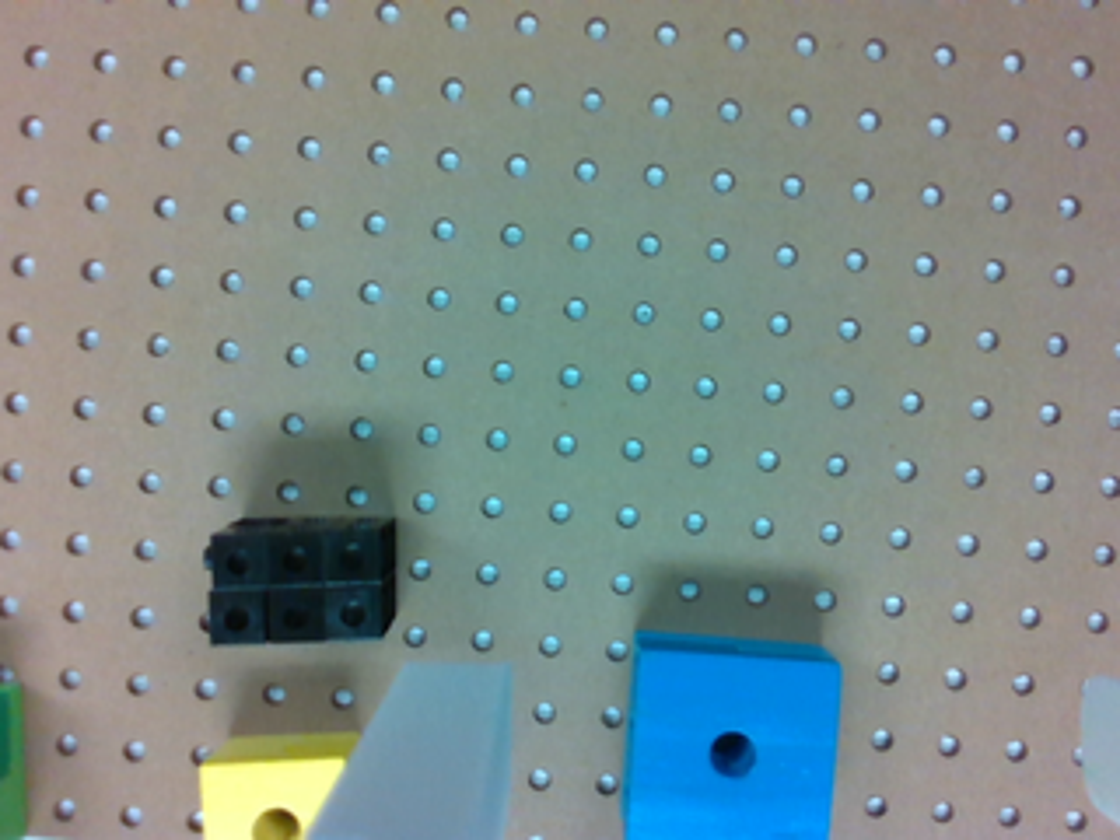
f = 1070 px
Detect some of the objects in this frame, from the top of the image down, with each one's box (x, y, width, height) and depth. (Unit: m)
- black block: [326, 518, 70, 66], 0.364 m
- black block: [206, 522, 67, 66], 0.366 m
- black block: [270, 525, 59, 63], 0.367 m
- black block: [326, 578, 70, 62], 0.366 m
- black block: [266, 584, 60, 60], 0.365 m
- black block: [210, 588, 60, 56], 0.367 m
- blue block: [623, 630, 221, 210], 0.394 m
- green block: [0, 682, 28, 158], 0.398 m
- yellow block: [200, 732, 160, 108], 0.375 m

